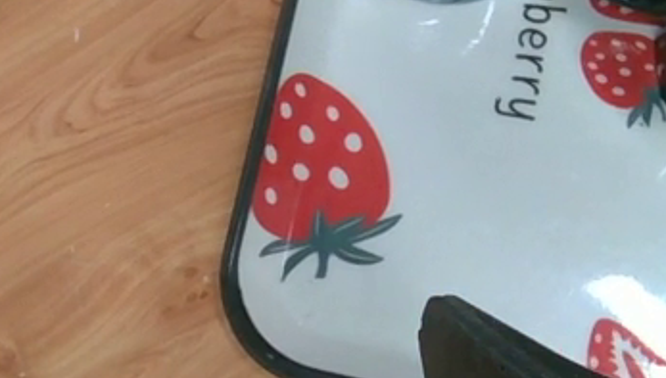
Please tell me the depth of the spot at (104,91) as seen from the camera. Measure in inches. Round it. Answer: 15 inches.
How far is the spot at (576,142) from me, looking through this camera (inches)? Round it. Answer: 14 inches.
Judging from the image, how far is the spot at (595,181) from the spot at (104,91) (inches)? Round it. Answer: 8 inches.
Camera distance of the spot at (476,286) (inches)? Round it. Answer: 13 inches.
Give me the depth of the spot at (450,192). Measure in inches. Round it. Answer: 14 inches.
